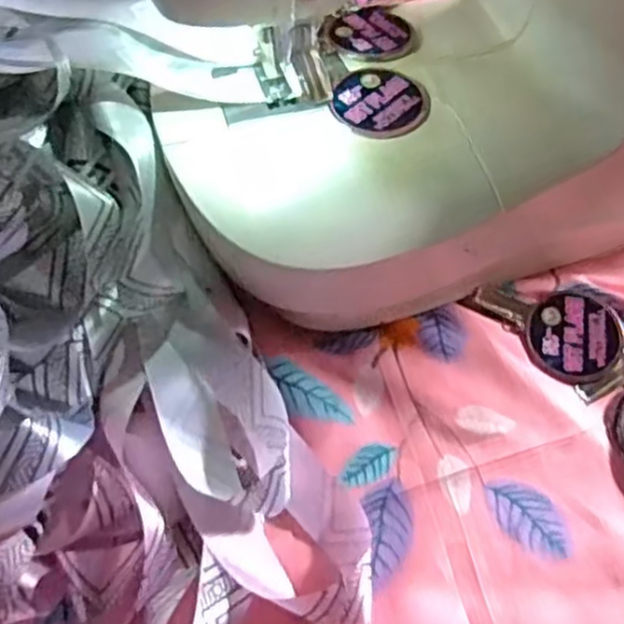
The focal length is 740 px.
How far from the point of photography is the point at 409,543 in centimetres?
33.0

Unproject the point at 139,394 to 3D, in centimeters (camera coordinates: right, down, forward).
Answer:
(-7.4, 3.4, 34.1)

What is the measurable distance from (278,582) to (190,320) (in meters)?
0.119

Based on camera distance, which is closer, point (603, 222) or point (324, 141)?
point (324, 141)

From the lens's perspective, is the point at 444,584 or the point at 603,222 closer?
the point at 444,584

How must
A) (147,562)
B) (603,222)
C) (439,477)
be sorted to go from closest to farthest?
(147,562)
(439,477)
(603,222)

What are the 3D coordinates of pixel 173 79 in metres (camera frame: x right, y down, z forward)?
(-0.070, -0.121, 0.375)

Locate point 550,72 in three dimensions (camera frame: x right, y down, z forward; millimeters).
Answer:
(125, -125, 360)

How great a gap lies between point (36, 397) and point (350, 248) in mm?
150

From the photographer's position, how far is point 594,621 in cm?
30.7

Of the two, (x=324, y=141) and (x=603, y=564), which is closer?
(x=603, y=564)

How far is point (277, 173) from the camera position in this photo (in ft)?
1.135

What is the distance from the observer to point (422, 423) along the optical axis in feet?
1.180

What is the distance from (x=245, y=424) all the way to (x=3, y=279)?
0.404ft

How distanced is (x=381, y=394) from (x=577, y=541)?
109 mm

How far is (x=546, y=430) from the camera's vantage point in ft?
1.161

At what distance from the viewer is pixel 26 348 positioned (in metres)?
0.337

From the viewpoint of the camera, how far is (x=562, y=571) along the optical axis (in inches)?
12.59

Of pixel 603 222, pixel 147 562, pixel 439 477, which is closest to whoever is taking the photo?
pixel 147 562

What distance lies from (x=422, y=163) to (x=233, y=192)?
0.303 feet

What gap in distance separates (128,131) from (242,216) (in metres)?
0.080

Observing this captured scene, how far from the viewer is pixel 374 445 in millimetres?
354

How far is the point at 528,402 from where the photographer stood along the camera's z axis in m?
0.361
